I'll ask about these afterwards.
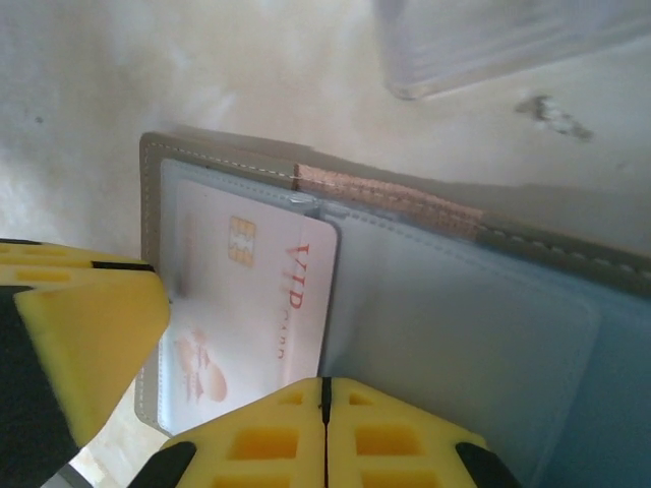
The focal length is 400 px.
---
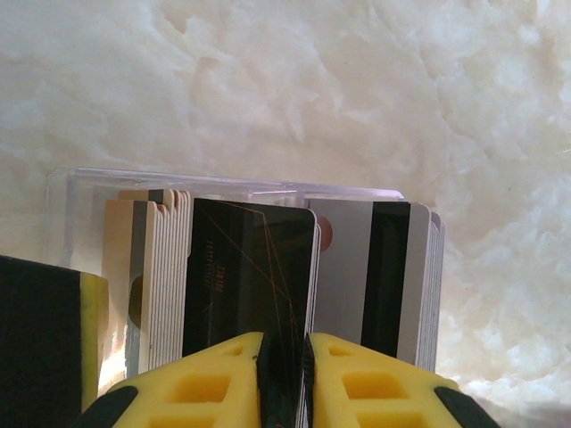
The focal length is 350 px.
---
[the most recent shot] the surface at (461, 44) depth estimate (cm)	19.8
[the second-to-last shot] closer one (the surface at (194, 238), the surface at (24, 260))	surface at (24, 260)
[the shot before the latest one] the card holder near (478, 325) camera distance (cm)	8.3
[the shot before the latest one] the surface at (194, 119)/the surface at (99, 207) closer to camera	surface at (194, 119)
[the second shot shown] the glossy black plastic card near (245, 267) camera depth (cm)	10.1
